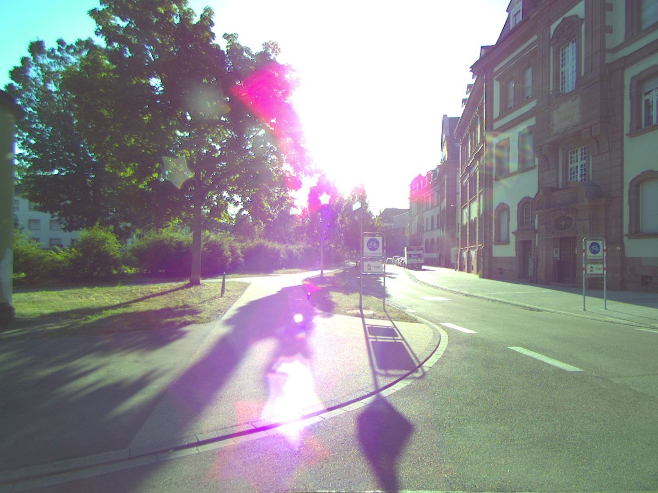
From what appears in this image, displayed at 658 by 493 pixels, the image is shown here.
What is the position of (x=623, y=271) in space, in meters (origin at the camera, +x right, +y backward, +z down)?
(13.08, -18.27, 1.07)

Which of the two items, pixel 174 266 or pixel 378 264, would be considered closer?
pixel 378 264

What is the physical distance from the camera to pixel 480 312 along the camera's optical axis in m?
11.1

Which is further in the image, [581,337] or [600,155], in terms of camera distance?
[600,155]

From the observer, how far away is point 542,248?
73.5 feet

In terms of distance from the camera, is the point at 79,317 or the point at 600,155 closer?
the point at 79,317

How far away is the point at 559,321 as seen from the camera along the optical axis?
955 cm

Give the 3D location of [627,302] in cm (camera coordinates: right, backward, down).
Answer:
(952, -1308, 172)

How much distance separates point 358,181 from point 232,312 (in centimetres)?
4017

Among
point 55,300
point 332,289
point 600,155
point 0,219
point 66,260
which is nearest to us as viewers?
point 0,219

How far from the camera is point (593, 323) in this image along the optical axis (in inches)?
367

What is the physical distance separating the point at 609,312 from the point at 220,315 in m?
10.6

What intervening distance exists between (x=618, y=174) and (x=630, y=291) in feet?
18.7

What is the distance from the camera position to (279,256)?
1412 inches

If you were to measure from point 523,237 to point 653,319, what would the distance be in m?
16.6

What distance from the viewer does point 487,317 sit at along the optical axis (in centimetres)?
1019

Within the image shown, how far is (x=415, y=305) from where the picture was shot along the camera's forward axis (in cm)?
1273

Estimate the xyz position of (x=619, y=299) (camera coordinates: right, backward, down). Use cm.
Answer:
(988, -1393, 173)

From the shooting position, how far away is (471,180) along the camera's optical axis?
38.0 m

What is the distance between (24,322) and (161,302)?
308cm

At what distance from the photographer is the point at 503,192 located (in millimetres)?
27443

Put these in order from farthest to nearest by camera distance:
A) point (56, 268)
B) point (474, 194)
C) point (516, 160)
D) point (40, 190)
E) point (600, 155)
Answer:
1. point (40, 190)
2. point (474, 194)
3. point (516, 160)
4. point (600, 155)
5. point (56, 268)

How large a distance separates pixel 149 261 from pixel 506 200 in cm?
2246
